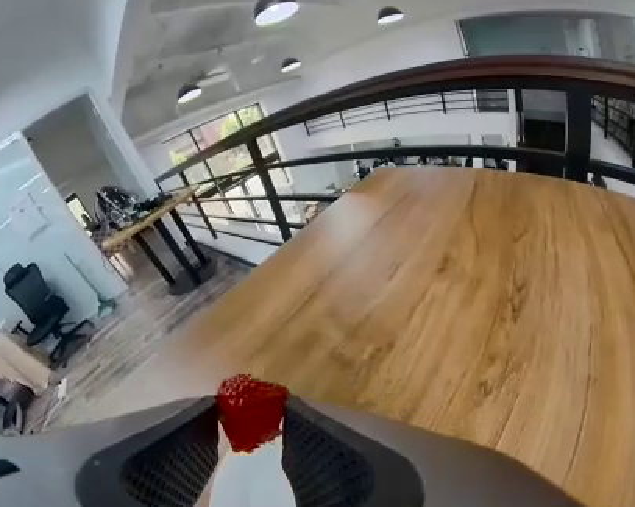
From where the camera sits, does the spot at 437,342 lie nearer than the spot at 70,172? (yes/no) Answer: Yes.
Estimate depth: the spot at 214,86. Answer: 185.2 inches.
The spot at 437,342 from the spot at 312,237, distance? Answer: 11.8 inches.
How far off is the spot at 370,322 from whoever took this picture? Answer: 11.3 inches.
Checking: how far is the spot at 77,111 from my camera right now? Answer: 72.7 inches.
